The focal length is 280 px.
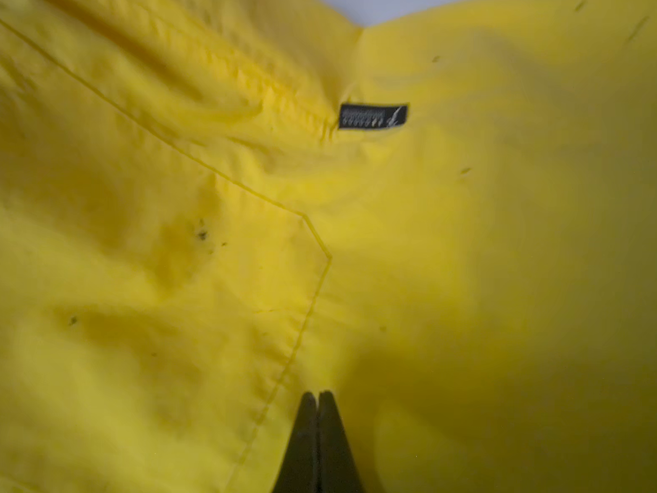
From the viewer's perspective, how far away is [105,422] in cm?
9.4

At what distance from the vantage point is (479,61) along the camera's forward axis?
0.144 m

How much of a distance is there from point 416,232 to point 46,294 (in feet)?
0.469

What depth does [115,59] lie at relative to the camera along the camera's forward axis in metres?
0.120

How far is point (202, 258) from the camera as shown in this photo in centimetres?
12.5

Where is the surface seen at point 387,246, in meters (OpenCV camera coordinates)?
(0.026, 0.000, 0.125)

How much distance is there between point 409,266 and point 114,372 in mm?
117

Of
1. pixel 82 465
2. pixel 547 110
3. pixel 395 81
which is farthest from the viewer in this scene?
pixel 395 81

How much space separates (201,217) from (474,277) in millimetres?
119

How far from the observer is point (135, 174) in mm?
120

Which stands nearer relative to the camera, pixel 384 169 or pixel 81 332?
pixel 81 332

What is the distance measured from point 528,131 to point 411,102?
5.3 cm

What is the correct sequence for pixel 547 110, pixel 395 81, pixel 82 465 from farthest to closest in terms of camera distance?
pixel 395 81 → pixel 547 110 → pixel 82 465

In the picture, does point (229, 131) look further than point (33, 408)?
Yes

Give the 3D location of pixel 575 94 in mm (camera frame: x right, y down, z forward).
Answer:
(110, -63, 129)

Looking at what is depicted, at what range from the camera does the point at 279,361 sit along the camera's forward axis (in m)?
0.126

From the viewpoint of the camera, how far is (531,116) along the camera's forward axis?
0.125 metres

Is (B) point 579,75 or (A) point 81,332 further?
(B) point 579,75

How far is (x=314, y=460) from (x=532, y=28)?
0.666ft

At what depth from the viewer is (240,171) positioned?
0.136m

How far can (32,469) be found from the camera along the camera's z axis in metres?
0.086

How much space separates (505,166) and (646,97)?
0.065m

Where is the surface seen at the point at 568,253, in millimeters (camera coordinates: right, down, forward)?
(89, 2, 109)
